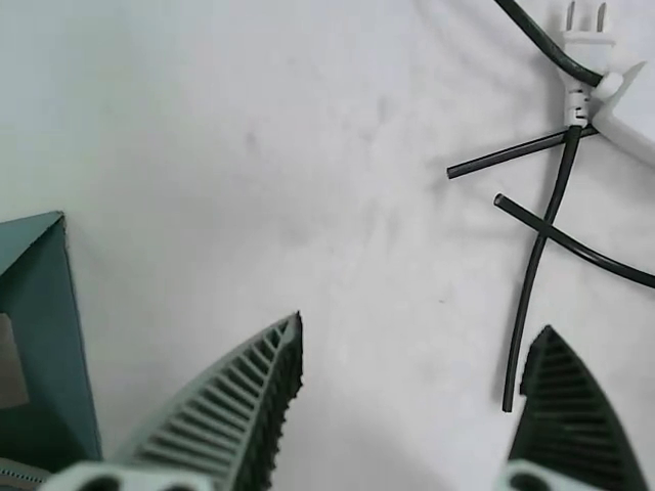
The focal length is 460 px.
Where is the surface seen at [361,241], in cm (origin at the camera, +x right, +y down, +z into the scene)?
(1.9, 0.1, 20.1)

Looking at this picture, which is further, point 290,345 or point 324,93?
point 324,93

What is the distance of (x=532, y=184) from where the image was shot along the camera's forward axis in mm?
190

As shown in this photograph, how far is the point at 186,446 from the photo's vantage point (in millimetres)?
84

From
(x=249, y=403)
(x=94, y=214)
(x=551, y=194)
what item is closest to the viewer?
(x=249, y=403)

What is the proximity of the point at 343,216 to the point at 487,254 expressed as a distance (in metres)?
0.06

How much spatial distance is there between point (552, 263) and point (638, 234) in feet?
0.11

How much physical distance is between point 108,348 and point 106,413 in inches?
1.25

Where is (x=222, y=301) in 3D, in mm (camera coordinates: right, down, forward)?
(-43, 28, 211)

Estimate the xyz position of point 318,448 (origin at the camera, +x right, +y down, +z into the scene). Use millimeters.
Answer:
(1, 93, 209)

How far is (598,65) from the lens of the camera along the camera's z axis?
0.18m

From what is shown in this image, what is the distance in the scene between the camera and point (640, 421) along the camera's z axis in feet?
0.63

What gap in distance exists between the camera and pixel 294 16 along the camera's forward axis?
199 millimetres

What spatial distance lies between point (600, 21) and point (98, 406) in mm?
274

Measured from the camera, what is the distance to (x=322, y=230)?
0.20 m

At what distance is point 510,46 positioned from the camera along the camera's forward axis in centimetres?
18.8

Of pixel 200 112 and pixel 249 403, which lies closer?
pixel 249 403

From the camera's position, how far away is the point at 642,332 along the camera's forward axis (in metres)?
0.19

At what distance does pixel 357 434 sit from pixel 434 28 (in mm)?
176

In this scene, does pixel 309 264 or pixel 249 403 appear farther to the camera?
pixel 309 264

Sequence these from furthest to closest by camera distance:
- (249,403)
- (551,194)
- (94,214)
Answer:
(94,214), (551,194), (249,403)

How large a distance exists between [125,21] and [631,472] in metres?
0.23

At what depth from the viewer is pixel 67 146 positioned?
0.22m
